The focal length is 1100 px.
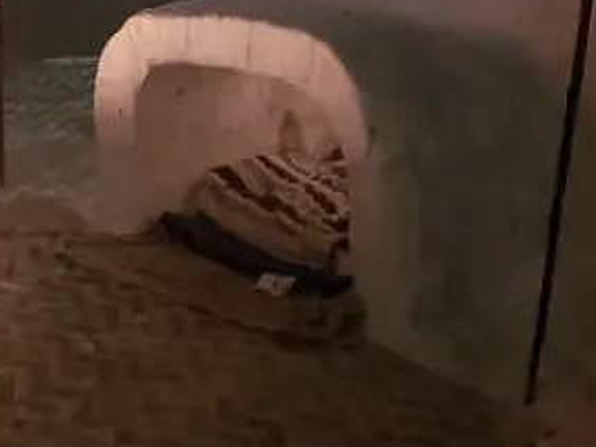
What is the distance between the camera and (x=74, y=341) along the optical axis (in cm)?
486

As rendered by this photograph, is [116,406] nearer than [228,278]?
Yes

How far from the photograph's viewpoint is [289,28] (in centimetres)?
473

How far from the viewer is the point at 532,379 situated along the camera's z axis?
4.70 meters

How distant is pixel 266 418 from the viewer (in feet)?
14.5

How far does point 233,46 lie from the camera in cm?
494

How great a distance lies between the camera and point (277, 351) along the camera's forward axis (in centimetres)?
492

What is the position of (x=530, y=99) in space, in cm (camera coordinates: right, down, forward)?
(101, -56, 504)

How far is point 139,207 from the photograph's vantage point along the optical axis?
5.91m

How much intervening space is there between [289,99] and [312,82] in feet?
5.18

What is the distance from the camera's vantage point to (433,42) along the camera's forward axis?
5.02m

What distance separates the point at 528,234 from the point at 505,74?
2.37 feet

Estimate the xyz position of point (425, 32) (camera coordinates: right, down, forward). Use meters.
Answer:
(0.58, -0.88, 5.12)

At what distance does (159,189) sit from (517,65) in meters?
2.00

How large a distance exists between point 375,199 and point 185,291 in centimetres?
121

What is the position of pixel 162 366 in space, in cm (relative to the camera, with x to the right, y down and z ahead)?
(-58, 61, 473)

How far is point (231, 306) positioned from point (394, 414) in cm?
105

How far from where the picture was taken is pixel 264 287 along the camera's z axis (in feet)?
17.5

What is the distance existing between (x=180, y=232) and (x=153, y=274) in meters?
0.39

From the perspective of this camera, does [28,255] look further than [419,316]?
Yes

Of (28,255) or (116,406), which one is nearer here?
(116,406)
